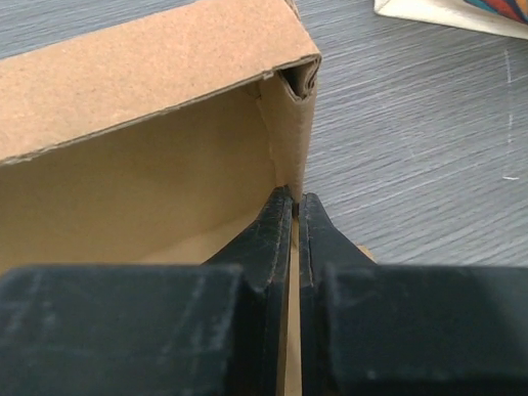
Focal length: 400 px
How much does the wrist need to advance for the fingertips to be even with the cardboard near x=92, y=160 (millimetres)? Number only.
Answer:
12
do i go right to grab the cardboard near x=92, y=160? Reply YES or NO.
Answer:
NO
